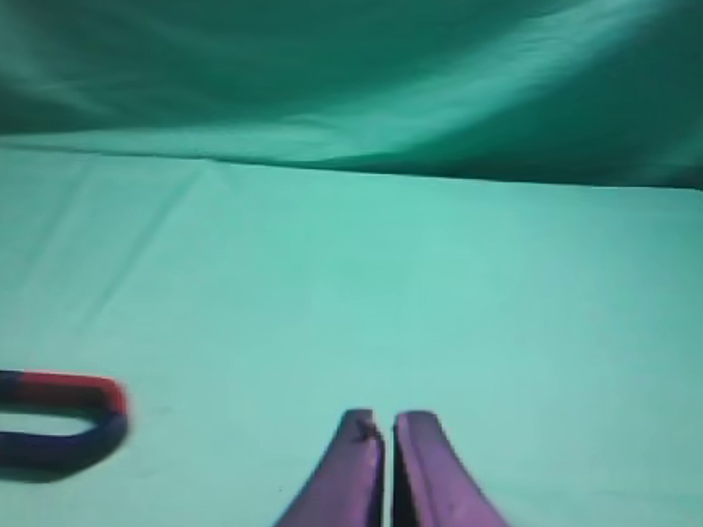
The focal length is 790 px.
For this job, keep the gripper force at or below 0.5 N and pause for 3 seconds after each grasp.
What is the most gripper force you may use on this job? 0.5 N
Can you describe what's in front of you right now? I see a mostly empty green surface with green fabric behind it. A red and dark blue U-shaped object is partly in view at the left, and the tips of my gripper are at the bottom. Nothing is between my fingertips.
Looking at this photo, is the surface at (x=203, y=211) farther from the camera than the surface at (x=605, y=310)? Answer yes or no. yes
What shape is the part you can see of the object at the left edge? It looks like a sideways U, with its curved end pointing right.
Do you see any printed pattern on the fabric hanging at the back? No, it looks plain, with only soft folds and shading.
